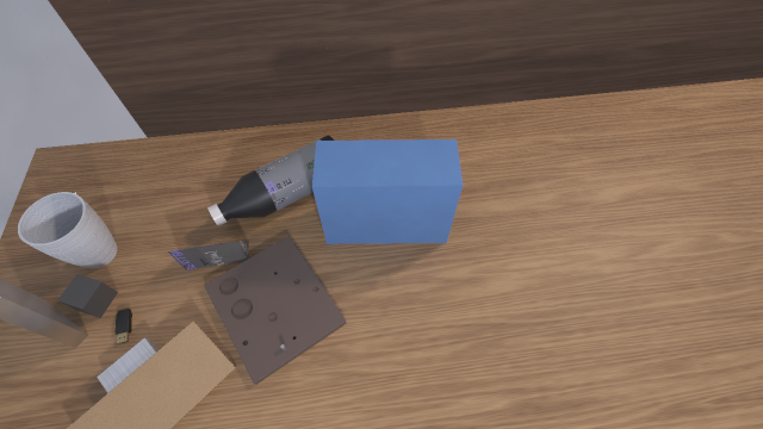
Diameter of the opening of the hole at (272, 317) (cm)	1.2
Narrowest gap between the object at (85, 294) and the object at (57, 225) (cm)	1.6
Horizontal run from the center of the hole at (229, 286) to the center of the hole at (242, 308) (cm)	3.9
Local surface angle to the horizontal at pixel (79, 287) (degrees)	0
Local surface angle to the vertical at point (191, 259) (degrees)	0
